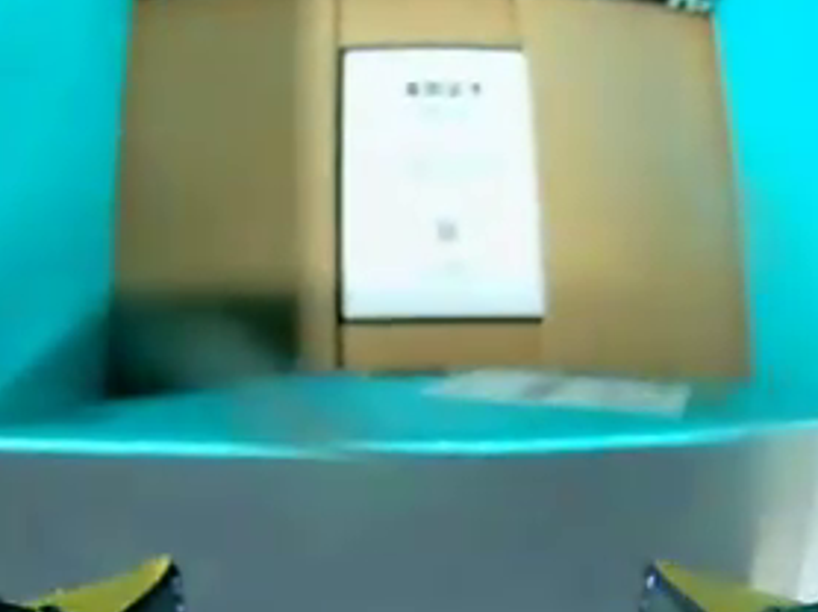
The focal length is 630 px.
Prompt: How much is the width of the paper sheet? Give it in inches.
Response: 4.4 in

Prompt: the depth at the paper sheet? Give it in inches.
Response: 13.6 in

